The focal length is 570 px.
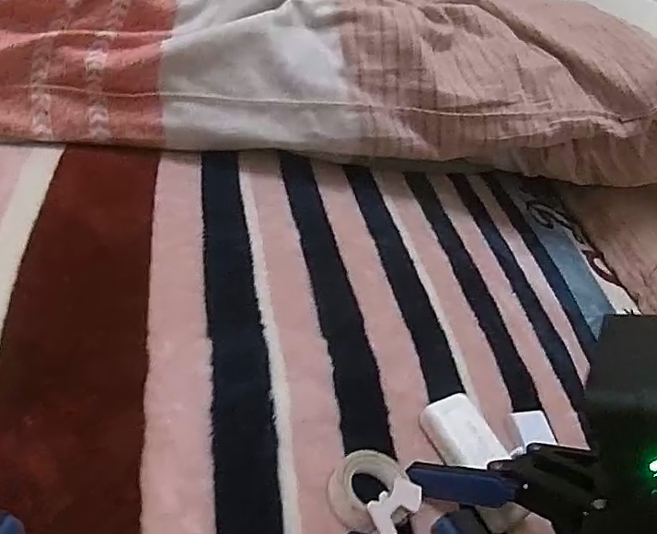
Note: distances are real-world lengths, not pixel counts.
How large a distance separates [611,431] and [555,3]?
61.8 cm

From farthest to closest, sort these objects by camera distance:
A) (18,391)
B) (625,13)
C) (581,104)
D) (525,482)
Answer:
(625,13) > (581,104) > (525,482) > (18,391)

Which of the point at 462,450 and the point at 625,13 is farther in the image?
the point at 625,13

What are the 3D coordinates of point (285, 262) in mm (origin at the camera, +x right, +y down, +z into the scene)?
(-28, -3, 377)

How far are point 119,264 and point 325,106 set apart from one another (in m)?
0.232

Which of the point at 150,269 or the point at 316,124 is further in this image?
the point at 316,124

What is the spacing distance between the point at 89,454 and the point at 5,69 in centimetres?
29.8

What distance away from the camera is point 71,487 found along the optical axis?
19.6 cm

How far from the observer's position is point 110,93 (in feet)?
1.272

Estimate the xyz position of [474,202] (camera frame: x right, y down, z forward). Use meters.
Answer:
(0.161, -0.074, 0.606)

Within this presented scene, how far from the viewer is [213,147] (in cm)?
44.4

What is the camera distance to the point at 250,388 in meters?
0.279

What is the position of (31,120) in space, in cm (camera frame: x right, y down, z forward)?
(-21.2, -11.7, 36.7)

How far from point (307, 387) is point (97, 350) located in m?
0.113

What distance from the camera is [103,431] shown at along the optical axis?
0.734 ft

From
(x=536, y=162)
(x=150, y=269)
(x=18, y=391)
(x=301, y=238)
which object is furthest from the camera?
(x=536, y=162)

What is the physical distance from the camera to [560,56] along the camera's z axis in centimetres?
55.1

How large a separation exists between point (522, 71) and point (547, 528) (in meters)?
0.423

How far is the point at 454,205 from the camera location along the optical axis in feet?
1.879

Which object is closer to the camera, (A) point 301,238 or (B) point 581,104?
(A) point 301,238

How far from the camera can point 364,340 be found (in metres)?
0.349

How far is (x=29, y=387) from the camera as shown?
0.223 m

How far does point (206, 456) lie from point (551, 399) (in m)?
0.268
